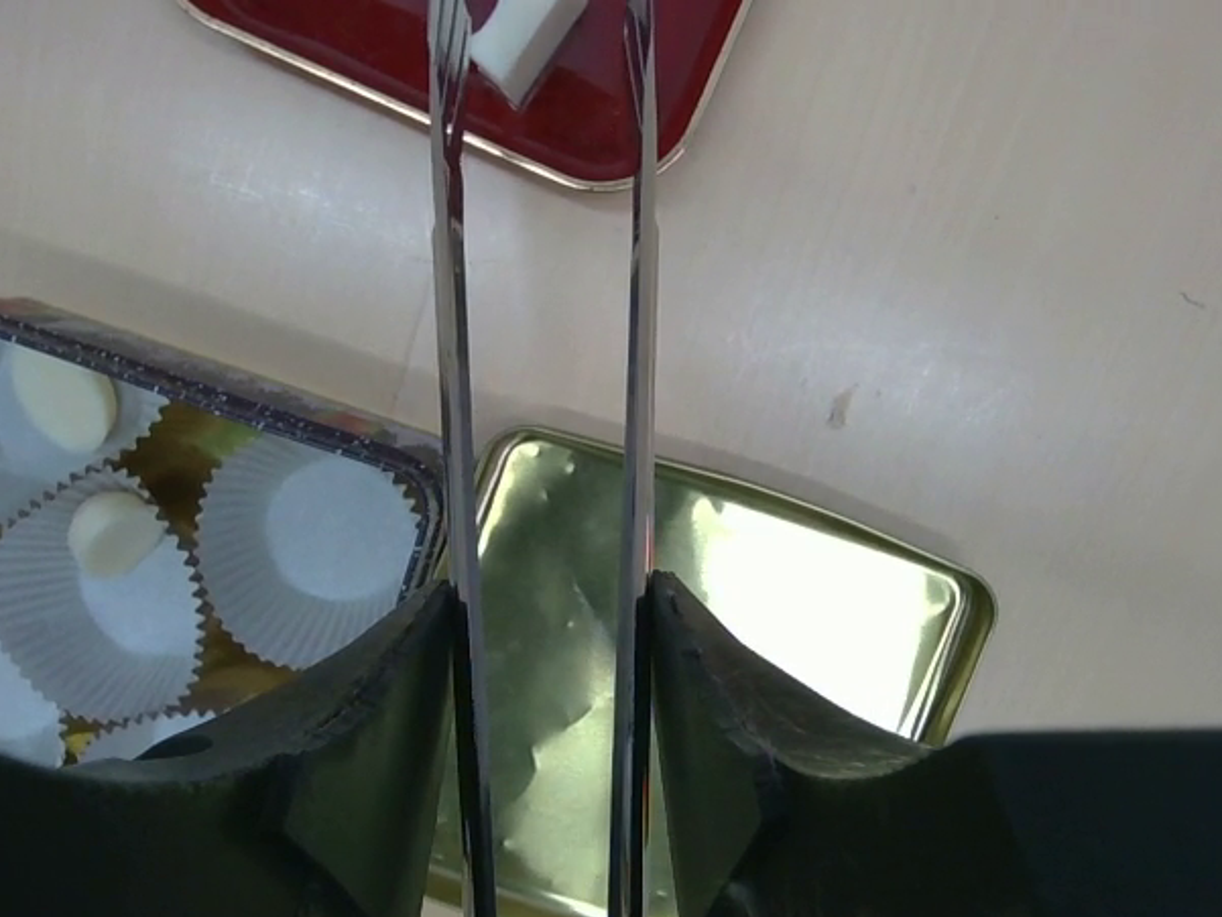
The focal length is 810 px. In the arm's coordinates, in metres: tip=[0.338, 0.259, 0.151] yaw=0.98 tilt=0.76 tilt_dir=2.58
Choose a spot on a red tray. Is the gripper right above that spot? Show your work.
Red tray: at (367, 45)
Spot straight below the gripper: (578, 513)
Gap right in the picture ~ -0.061 m
Gap up in the picture ~ 0.145 m
Picture right, in the arm's axes = (cos(yaw), sin(yaw)) = (cos(0.98), sin(0.98)) = (0.557, 0.830)
Picture up, in the arm's axes = (-sin(yaw), cos(yaw)) = (-0.830, 0.557)
Move = gap right * picture right + gap up * picture up = -0.061 * (0.557, 0.830) + 0.145 * (-0.830, 0.557) = (-0.154, 0.030) m
Target = tip + move = (0.338, 0.259) + (-0.154, 0.030) = (0.184, 0.289) m
Distance to move = sqrt((-0.154)**2 + 0.030**2) = 0.157 m
Lined up (within 0.02 m)? 0.157 >= 0.02, so no
